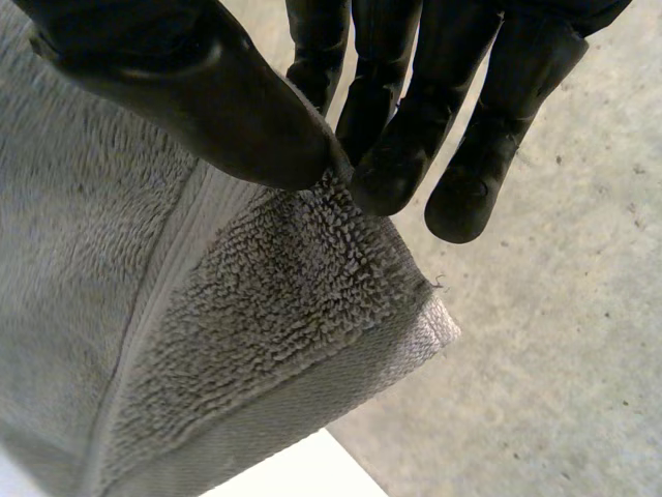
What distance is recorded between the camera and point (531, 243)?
2.048 feet

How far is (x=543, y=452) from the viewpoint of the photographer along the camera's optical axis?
628mm

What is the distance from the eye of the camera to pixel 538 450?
631 millimetres

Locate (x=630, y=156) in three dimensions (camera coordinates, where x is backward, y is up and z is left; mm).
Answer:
(-572, 125, -430)

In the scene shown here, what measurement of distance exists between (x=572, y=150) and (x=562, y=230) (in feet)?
0.39

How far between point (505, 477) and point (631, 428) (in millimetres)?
199

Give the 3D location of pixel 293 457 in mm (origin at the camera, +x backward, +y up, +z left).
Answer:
(-625, -327, 53)

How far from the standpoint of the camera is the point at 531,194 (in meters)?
0.62

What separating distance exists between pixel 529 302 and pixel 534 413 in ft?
0.57

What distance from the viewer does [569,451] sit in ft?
2.03

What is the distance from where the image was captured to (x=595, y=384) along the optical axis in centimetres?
60.4

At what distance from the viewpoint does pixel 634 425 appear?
0.59m

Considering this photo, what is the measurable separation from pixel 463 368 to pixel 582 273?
9.10 inches

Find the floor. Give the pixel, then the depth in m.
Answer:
(579, 312), 0.608 m

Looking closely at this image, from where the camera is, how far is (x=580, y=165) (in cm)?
59.4
